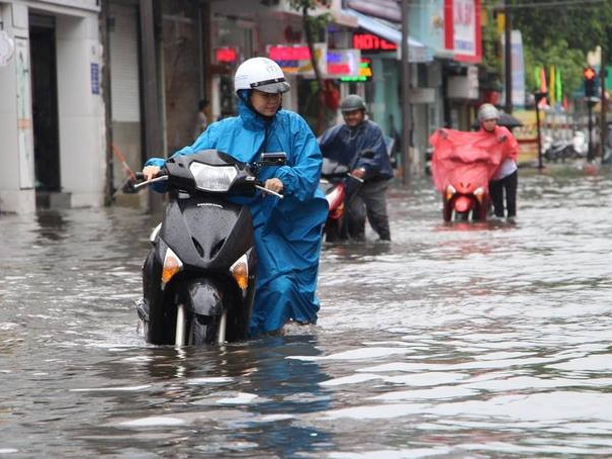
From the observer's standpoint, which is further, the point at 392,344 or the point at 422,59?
the point at 422,59

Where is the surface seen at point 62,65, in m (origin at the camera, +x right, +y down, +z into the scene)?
(-3.95, -2.66, 29.64)

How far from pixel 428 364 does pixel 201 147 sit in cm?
185

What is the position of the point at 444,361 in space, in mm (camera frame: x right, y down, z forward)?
(643, 613, 8482)

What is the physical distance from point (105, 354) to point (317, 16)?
3016 centimetres

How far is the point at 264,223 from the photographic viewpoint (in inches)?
372

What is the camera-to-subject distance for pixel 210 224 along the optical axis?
342 inches

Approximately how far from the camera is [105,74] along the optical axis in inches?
1204

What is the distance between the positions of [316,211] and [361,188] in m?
9.32

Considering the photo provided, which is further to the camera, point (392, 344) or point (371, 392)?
point (392, 344)

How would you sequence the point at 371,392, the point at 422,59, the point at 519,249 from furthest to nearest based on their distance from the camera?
the point at 422,59 > the point at 519,249 > the point at 371,392

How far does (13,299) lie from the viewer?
1223 centimetres

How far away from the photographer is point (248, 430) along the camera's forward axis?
6454 mm

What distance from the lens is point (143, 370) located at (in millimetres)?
8331

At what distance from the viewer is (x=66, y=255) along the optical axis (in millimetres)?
16836

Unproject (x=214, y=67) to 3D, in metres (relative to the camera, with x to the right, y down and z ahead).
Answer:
(-1.78, -3.18, 35.85)

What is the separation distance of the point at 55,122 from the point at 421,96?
2734cm

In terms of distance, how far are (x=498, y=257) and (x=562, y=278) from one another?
2504mm

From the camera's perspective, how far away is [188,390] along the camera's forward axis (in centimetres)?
757

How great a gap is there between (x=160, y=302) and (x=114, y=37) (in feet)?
76.4

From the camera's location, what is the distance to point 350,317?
10.8m

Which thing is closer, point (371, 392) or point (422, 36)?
point (371, 392)

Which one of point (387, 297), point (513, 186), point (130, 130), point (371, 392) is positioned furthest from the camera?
point (130, 130)
